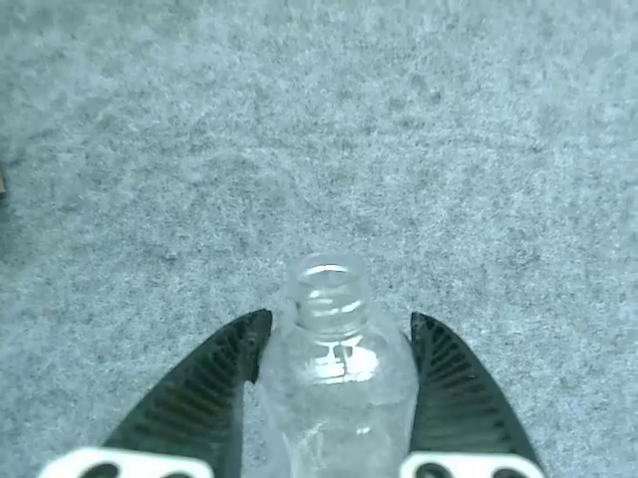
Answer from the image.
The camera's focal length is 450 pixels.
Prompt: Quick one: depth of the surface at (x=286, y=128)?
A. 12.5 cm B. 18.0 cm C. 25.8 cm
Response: B

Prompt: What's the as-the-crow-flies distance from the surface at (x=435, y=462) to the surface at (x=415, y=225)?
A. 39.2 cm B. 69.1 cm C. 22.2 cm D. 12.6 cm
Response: D

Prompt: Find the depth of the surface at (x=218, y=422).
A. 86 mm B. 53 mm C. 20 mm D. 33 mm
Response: A

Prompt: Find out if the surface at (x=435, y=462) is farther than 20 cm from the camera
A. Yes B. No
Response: B

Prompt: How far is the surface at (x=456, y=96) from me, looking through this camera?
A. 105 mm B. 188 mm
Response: B

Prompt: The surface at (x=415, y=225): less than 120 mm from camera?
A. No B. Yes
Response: A

